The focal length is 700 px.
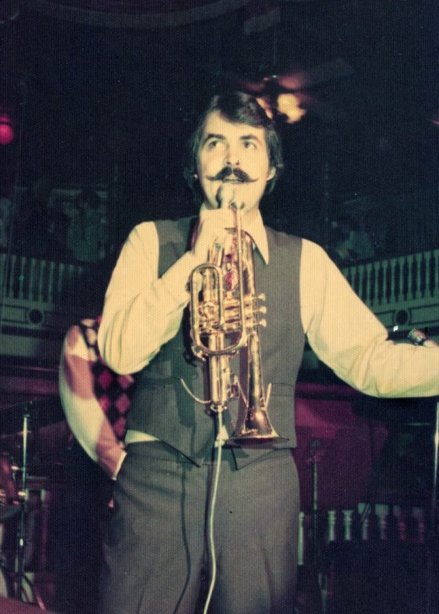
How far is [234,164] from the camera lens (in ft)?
4.78

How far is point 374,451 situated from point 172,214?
2076 mm

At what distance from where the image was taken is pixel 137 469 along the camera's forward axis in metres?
1.31

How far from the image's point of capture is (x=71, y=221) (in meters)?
7.67

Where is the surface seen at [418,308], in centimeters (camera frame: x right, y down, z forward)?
(197, 2, 694)

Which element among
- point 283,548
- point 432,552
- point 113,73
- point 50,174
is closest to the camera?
point 283,548

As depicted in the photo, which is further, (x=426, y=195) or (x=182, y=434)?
(x=426, y=195)

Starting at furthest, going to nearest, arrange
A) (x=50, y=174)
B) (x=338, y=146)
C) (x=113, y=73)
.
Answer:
(x=50, y=174) > (x=338, y=146) > (x=113, y=73)

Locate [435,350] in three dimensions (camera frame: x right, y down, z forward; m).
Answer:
(0.41, 0.08, 1.32)

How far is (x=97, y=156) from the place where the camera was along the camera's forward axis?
6.50 meters

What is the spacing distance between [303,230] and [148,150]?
2230mm

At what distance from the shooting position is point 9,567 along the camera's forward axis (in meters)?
3.28

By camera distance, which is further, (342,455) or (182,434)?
(342,455)

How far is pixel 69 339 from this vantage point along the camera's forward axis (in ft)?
7.00

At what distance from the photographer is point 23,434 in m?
2.88

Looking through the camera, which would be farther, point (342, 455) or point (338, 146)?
point (338, 146)

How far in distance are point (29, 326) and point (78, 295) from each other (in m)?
0.60

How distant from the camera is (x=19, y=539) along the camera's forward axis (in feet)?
9.68

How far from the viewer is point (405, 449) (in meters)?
4.18

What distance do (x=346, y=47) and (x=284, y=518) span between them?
3198mm

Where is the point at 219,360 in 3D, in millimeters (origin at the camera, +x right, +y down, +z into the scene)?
(0, 96, 1268)

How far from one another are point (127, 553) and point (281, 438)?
35cm

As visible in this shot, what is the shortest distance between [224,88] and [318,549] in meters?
2.27
